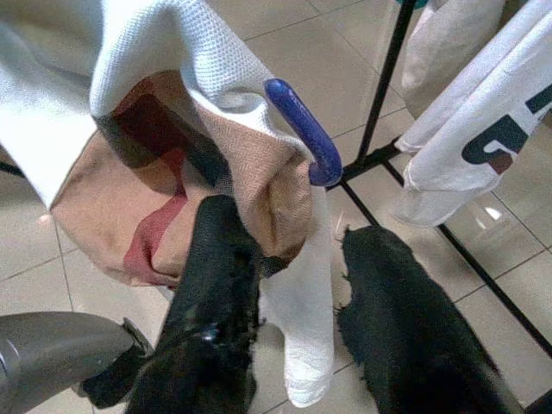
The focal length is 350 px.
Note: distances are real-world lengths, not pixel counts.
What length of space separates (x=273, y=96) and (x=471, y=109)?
31.0cm

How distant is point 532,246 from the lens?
84.4cm

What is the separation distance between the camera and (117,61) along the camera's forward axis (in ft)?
0.235

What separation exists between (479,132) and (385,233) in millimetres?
309

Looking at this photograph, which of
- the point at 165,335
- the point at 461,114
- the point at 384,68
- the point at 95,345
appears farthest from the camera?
the point at 384,68

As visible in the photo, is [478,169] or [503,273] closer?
[478,169]

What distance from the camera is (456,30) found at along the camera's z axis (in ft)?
1.163

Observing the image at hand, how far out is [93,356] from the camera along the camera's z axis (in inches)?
17.21

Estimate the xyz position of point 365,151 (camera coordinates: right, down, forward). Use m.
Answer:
(0.225, -0.135, 0.881)

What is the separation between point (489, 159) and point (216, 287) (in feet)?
1.282

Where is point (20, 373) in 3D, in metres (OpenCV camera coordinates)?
(-0.249, 0.163, 0.332)

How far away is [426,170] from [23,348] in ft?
1.521

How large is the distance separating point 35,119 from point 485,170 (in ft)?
1.338

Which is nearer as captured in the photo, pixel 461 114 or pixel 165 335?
pixel 165 335

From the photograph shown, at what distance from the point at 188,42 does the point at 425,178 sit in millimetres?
376

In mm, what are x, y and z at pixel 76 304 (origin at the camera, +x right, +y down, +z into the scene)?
(-499, 248, 849)

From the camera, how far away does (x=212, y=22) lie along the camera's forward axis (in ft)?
0.209

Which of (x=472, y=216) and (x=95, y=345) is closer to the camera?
(x=95, y=345)

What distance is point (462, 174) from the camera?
15.19 inches

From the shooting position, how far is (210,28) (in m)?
0.064

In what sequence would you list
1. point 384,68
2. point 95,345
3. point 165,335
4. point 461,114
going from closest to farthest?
point 165,335
point 461,114
point 95,345
point 384,68

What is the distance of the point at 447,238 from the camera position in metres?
0.860

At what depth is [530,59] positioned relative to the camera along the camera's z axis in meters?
0.268
